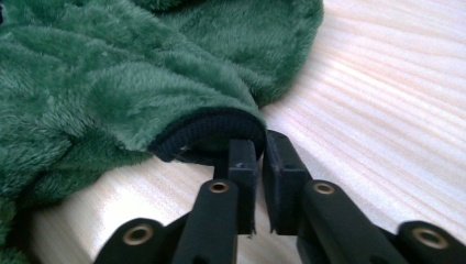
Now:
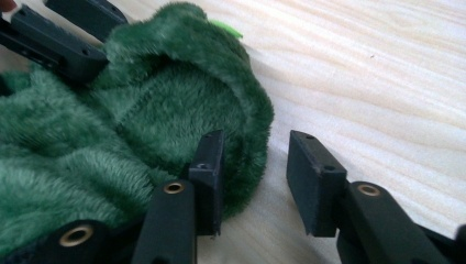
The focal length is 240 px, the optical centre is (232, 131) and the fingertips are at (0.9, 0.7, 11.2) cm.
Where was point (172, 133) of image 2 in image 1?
[221, 40]
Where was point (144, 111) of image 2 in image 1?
[196, 27]
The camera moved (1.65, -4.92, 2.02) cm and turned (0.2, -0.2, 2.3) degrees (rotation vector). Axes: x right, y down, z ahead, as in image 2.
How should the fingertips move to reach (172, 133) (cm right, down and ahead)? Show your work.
Same point in image 1: (221, 40)
Lens distortion: small
Without the rotation = (221, 40) rotated by (-0.2, 0.2, -2.3) degrees = (218, 41)
Parallax in y = 41 − 133 = -92 px
Pixels from centre = 41 − 131 = -90 px
Depth = (focal length × move down − pixels from centre × move ahead) / parallax = (240 × (-4.92) − (-90) × 2.02) / (-92) = (-1180.8 − (-181.8)) / (-92) = -999 / (-92) = 10.9 cm
Right of the camera = (x − centre x) × depth / focal length = (172 − 232) × 10.9 / 240 = -2.7 cm
Down from the camera = (y − centre y) × depth / focal length = (133 − 131) × 10.9 / 240 = 0.1 cm
From the fingertips = (right, down, depth) − fingertips = (-2.7, 0.1, 10.9) − (0.9, 0.7, 11.2) = (-3.6, -0.6, -0.3) cm
Is that point where the fingertips would close? maybe
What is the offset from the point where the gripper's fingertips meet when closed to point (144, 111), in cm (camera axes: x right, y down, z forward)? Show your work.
Same point in image 1: (196, 27)
Lens distortion: small
Without the rotation = (196, 27) rotated by (-0.2, 0.2, -2.3) degrees = (193, 30)
Parallax in y = 30 − 111 = -81 px
Pixels from centre = 30 − 131 = -101 px
Depth = (focal length × move down − pixels from centre × move ahead) / parallax = (240 × (-4.92) − (-101) × 2.02) / (-81) = (-1180.8 − (-204.02)) / (-81) = -976.78 / (-81) = 12.1 cm
Right of the camera = (x − centre x) × depth / focal length = (144 − 232) × 12.1 / 240 = -4.4 cm
Down from the camera = (y − centre y) × depth / focal length = (111 − 131) × 12.1 / 240 = -1.0 cm
From the fingertips = (right, down, depth) − fingertips = (-4.4, -1.0, 12.1) − (0.9, 0.7, 11.2) = (-5.3, -1.7, 0.9) cm
Is that point where the fingertips would close? no
